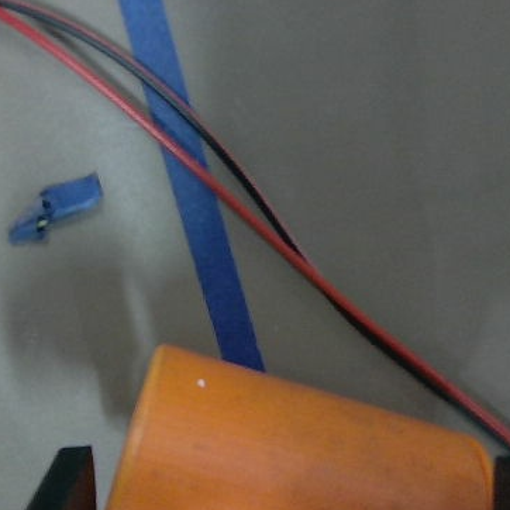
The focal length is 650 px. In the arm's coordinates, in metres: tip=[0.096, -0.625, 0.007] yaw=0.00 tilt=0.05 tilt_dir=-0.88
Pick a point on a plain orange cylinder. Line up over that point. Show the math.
Plain orange cylinder: pixel (290, 461)
Spot straight below the gripper: (288, 457)
Offset right in the image ≈ -0.002 m
Offset up in the image ≈ 0.013 m
Image right, in the arm's axes = (cos(yaw), sin(yaw)) = (cos(0.00), sin(0.00)) = (1.000, 0.000)
Image up, in the arm's axes = (-sin(yaw), cos(yaw)) = (0.000, 1.000)
Move = offset right × image right + offset up × image up = -0.002 × (1.000, 0.000) + 0.013 × (0.000, 1.000) = (-0.002, 0.013) m
Target = tip + move = (0.096, -0.625) + (-0.002, 0.013) = (0.094, -0.612) m
Length of the move = √((-0.002)² + 0.013²) = 0.013 m
Already lined up (within 0.02 m)? 0.013 < 0.02, so yes
